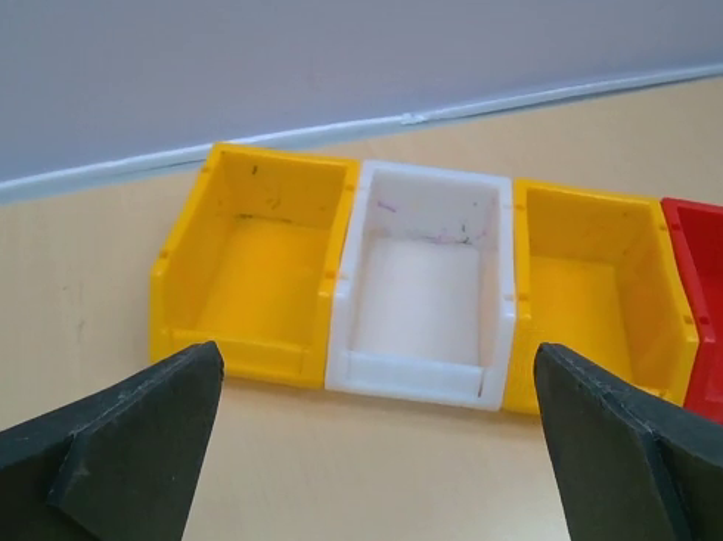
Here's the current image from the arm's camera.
the spot at (317,39) distance from viewpoint (mm):
550
direct distance the spot at (446,426)–the spot at (579,481) (mm):
297
the spot at (446,426) vs the spot at (579,481) closest:
spot at (579,481)
nearer to lens (the spot at (593,354) / the spot at (496,5)):
spot at (593,354)
the spot at (645,472) distance from viewpoint (mm):
83
the spot at (666,170) camera distance (mm):
599
